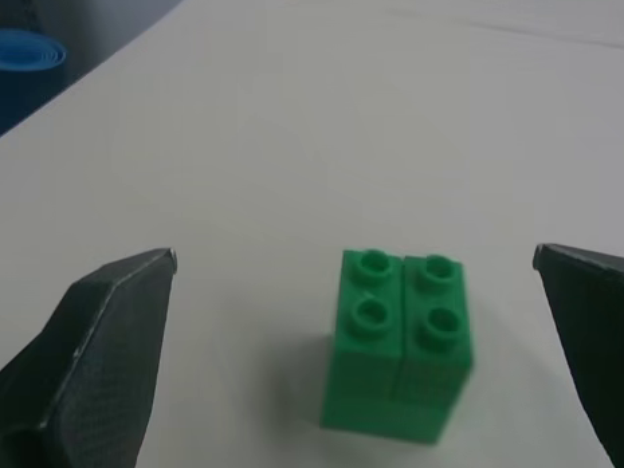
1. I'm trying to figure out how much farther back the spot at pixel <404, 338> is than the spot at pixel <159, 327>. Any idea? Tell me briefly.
Estimated 24 mm.
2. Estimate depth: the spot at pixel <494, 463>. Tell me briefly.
About 123 mm.
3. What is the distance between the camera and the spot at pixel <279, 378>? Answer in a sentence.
It's 137 mm away.
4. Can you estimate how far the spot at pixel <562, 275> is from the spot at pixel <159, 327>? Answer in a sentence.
It's about 71 mm.
